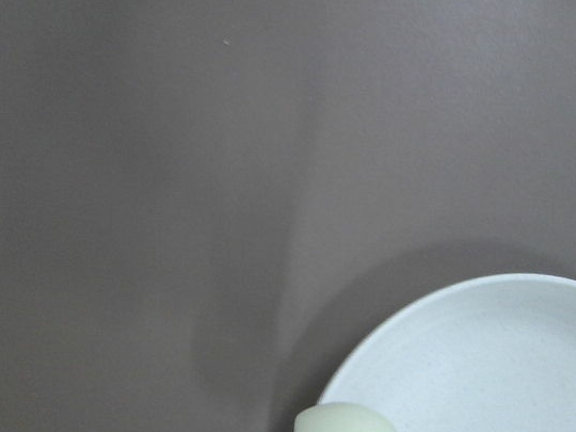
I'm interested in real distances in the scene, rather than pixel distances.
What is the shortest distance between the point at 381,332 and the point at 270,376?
58 millimetres

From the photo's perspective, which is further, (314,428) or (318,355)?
(318,355)

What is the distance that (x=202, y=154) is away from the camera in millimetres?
235

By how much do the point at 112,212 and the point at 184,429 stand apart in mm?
103

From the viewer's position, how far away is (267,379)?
0.23 m

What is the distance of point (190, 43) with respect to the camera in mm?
239

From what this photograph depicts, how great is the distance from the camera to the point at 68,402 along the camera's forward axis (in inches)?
8.70

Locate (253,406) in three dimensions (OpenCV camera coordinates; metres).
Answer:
(-0.016, 0.088, 0.227)

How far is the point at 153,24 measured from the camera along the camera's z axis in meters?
0.24

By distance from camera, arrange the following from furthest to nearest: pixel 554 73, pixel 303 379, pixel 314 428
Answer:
1. pixel 554 73
2. pixel 303 379
3. pixel 314 428

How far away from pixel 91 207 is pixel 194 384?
0.09 meters

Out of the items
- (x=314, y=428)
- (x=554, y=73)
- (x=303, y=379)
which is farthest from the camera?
(x=554, y=73)

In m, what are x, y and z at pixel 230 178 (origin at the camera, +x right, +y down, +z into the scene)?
(-0.027, -0.018, 0.236)

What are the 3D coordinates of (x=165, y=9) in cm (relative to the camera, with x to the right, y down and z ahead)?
(-5.8, -9.8, 24.0)

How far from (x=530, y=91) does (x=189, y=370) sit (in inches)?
8.58

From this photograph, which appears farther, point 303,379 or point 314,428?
point 303,379

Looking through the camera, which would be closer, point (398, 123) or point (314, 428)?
point (314, 428)

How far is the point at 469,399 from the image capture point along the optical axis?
23.1 centimetres

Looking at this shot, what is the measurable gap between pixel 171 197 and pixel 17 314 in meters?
0.08

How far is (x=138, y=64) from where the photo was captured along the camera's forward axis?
0.775 ft

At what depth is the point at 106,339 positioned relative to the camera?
225 millimetres

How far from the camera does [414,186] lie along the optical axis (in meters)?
0.24

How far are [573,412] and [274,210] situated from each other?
17.5cm
